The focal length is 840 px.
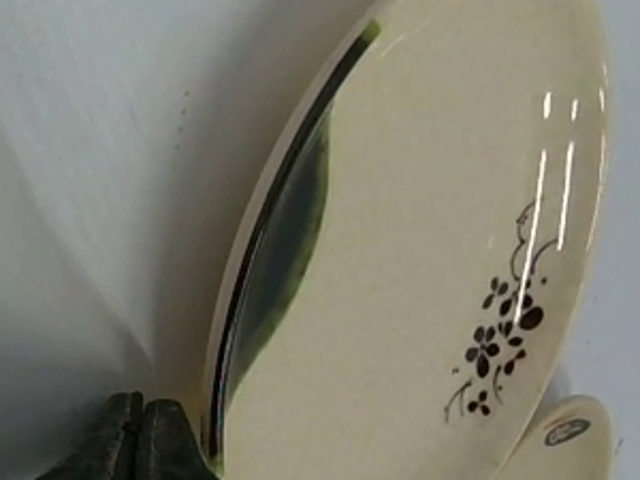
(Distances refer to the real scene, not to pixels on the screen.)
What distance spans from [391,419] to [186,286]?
0.286 feet

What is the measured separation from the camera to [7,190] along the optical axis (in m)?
0.114

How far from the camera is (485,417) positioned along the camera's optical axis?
0.801 ft

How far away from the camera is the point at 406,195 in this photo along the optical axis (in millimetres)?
191

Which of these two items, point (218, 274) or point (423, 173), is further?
point (423, 173)

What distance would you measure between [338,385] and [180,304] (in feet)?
0.185

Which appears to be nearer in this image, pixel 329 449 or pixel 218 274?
pixel 218 274

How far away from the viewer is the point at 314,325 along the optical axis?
17.6 cm

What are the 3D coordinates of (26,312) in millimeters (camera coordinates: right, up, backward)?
(-44, -11, -121)

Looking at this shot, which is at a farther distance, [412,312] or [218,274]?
[412,312]

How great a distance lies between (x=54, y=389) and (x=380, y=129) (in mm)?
85

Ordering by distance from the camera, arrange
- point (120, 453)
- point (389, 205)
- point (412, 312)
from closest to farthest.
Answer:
1. point (120, 453)
2. point (389, 205)
3. point (412, 312)

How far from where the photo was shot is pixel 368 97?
169 mm

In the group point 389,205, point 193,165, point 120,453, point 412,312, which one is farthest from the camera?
point 412,312

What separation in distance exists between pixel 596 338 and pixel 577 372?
0.053ft

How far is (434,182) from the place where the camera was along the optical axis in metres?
0.199

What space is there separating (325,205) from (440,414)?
91mm

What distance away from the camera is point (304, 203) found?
16.2 centimetres

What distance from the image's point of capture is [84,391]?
0.134 metres

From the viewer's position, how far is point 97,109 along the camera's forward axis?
123 millimetres

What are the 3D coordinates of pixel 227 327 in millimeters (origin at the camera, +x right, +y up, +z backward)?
(-16, -15, -139)

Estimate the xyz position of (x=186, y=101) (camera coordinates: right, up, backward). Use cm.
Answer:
(-2.2, 2.2, -13.7)

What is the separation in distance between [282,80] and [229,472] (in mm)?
78
